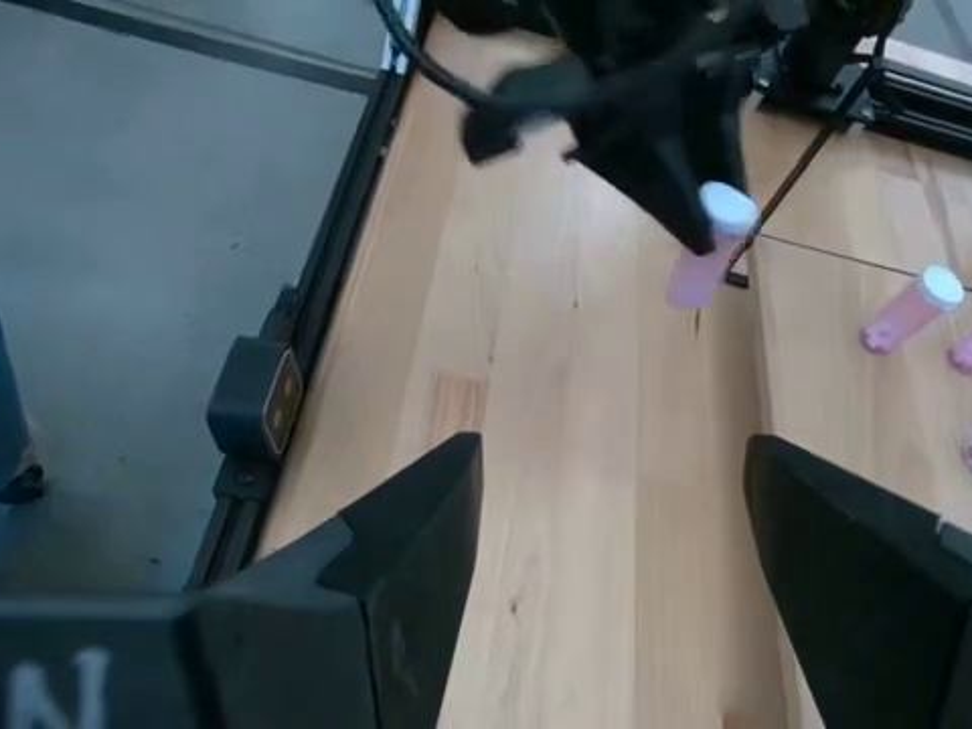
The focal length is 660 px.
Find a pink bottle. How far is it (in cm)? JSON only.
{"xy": [930, 296], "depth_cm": 38.2}
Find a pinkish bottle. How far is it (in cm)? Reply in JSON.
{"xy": [727, 205], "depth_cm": 29.7}
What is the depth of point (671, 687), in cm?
32.7
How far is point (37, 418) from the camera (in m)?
1.057
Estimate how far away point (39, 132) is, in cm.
134.9
